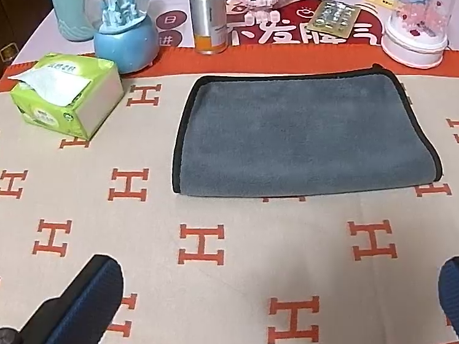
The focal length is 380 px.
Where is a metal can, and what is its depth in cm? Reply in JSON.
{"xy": [209, 15], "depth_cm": 50.9}
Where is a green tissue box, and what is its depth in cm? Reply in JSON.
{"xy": [66, 95], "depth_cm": 41.0}
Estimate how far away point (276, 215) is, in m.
0.390
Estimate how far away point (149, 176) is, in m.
0.416
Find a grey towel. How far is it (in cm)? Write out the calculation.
Position in the image: (300, 132)
Opposite edges: (176, 141), (420, 126)
Size in the image = √((420 - 176)² + (141 - 126)²) = 244 px
True size ≈ 29.6 cm
Depth = focal length · true size / size in the image = 380 · 29.6 / 244 = 46.1 cm
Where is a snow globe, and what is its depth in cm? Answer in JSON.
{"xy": [122, 27], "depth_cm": 48.0}
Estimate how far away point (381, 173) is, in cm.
40.4
